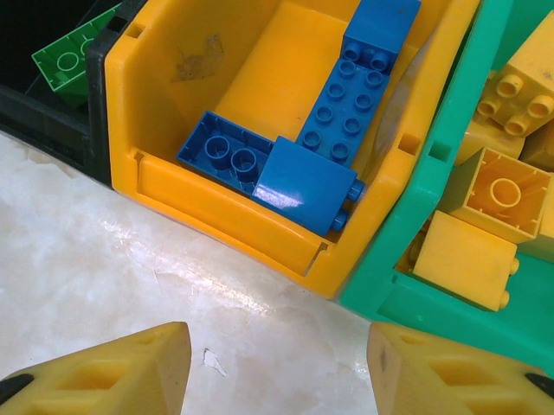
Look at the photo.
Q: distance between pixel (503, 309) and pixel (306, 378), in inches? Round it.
Approx. 4 in
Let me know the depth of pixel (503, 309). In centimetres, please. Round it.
Approx. 17 cm
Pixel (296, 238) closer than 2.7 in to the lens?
No
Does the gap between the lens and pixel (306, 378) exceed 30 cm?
No
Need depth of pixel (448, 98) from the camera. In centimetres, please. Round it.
Approx. 12 cm
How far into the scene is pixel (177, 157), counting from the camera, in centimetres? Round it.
Approx. 18 cm
